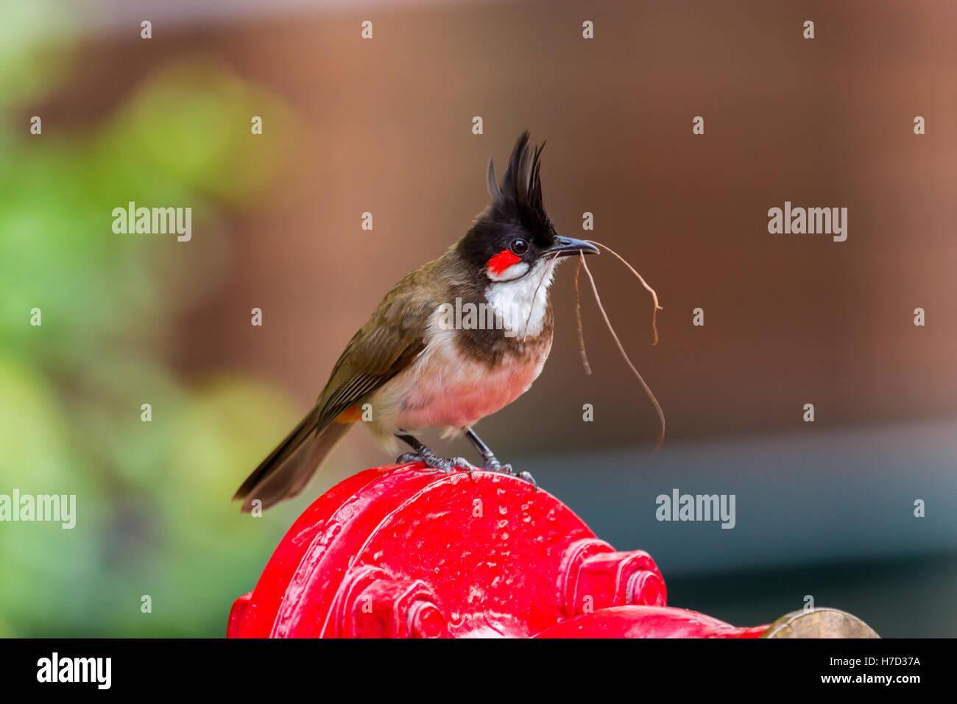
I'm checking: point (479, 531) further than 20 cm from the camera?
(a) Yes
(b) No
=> a
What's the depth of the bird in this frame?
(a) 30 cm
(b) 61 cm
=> b
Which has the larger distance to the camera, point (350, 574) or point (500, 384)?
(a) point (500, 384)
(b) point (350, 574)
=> a
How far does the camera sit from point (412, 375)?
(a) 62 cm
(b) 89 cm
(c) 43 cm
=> a
